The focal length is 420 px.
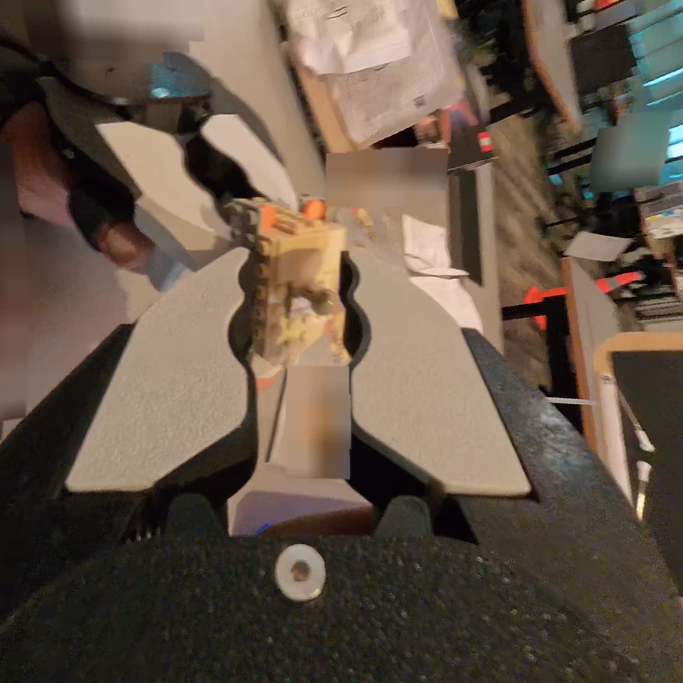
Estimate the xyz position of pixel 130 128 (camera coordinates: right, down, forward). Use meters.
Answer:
(-0.087, -0.089, 0.153)

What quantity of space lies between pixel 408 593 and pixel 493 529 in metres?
0.017

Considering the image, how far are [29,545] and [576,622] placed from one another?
0.219 feet

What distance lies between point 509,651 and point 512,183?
425.3 cm

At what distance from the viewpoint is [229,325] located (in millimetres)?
92

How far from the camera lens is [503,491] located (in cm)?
7.0

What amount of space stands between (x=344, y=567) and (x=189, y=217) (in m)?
0.130

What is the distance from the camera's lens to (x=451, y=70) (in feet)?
1.354

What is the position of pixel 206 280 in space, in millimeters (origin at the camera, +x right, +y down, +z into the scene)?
(-36, -17, 104)

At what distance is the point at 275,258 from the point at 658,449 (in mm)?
645

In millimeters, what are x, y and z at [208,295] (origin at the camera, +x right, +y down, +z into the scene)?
(-33, -12, 99)

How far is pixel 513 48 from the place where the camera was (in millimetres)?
2204

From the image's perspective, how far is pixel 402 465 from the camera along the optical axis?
2.79 inches

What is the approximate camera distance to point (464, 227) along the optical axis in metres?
0.738

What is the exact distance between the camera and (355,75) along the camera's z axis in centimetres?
45.5

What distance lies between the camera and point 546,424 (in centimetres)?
8.0

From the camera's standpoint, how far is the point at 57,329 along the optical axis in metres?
0.247

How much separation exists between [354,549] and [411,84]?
0.495 metres
